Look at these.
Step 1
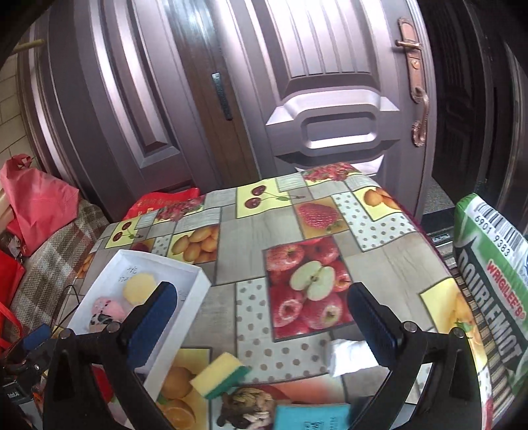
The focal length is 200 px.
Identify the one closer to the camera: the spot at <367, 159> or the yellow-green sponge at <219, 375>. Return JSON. {"answer": "yellow-green sponge at <219, 375>"}
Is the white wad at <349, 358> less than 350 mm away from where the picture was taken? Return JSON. {"answer": true}
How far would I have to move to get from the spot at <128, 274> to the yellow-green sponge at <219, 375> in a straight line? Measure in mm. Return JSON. {"answer_mm": 324}
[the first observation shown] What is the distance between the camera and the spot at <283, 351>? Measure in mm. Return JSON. {"answer_mm": 212}
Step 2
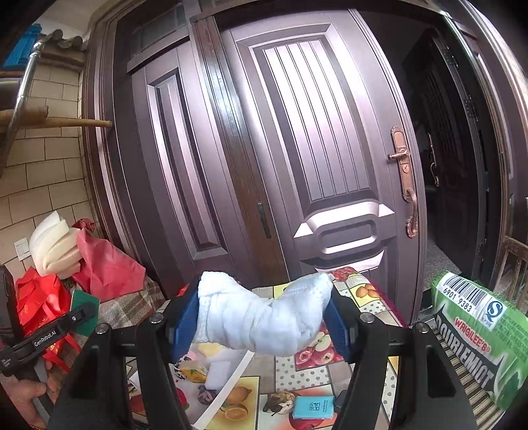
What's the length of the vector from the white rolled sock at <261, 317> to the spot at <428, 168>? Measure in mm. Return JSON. {"answer_mm": 2398}
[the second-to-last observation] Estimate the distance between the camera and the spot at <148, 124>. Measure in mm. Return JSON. {"answer_mm": 617}
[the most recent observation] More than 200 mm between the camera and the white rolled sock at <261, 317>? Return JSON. {"answer": false}
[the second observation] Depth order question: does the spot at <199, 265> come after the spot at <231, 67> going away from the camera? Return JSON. {"answer": true}
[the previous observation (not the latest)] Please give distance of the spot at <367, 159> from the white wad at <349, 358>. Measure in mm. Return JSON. {"answer_mm": 742}
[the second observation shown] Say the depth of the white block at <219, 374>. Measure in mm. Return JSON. {"answer_mm": 374}
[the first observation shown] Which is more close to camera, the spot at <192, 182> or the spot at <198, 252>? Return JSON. {"answer": "spot at <198, 252>"}
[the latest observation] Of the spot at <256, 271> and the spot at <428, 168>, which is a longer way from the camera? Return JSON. {"answer": "spot at <428, 168>"}
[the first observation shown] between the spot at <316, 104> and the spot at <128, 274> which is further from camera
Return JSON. {"answer": "spot at <316, 104>"}
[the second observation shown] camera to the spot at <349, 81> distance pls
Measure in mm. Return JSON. {"answer_mm": 712}
